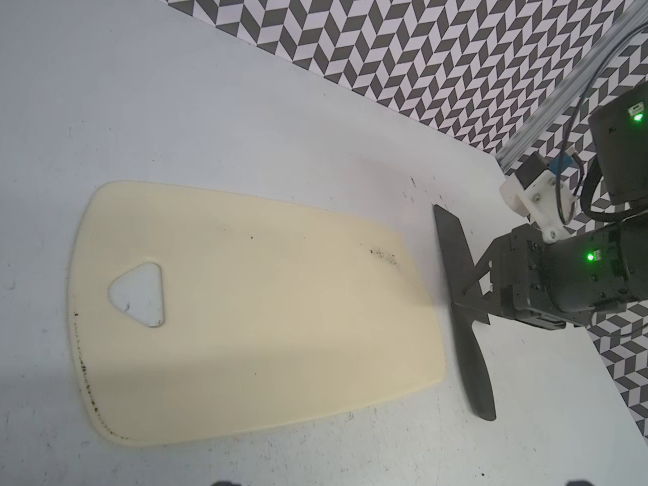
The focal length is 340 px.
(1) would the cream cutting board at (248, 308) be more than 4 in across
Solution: yes
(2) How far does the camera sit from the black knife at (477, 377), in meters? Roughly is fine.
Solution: 0.38 m
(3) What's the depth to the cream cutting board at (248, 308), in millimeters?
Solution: 272 mm
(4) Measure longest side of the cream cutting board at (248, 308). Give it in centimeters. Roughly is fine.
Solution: 32 cm
